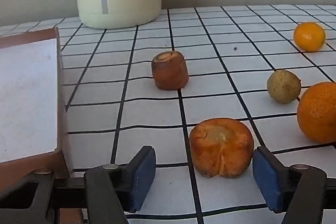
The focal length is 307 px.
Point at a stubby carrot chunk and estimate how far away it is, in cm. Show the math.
Position in the image: (222, 147)
Opposite edges: (221, 117), (221, 176)
Span in pixels = 176 − 117 = 59 px
Physical span ≈ 3.3 cm
Depth = focal length × physical span / span in pixels = 307 × 3.3 / 59 = 17.2 cm
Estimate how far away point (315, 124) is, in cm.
17.3
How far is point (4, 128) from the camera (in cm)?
19.6
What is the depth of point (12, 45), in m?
0.265
